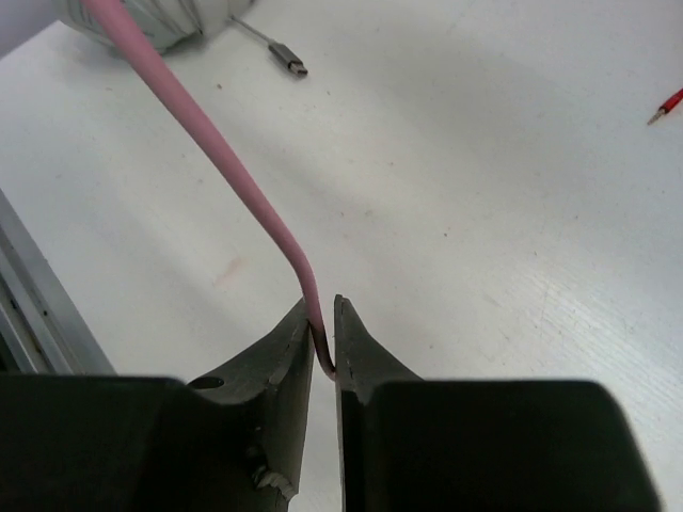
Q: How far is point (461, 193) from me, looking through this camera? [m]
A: About 0.297m
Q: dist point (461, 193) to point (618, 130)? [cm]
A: About 12.3cm
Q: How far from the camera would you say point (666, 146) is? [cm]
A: About 28.5cm
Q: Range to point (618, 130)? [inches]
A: About 11.7in
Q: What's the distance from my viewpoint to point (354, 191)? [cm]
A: About 31.3cm
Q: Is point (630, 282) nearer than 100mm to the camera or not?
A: No
